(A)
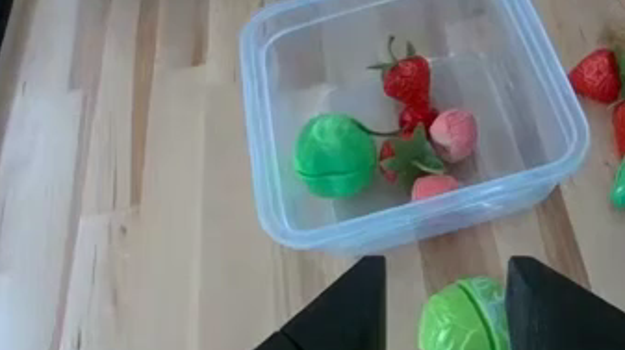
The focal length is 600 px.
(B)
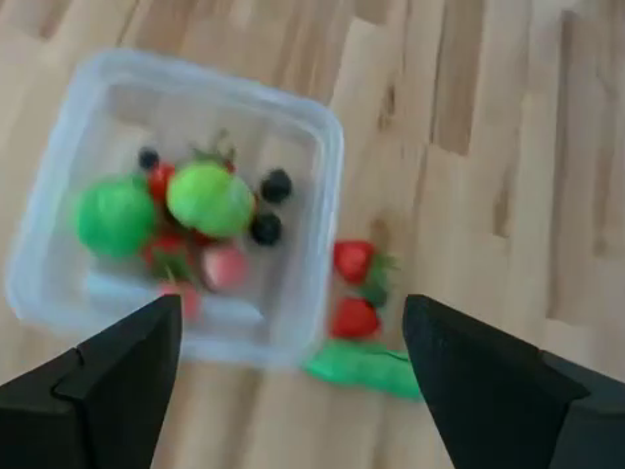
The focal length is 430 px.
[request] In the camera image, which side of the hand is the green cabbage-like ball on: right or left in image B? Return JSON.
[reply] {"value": "left"}
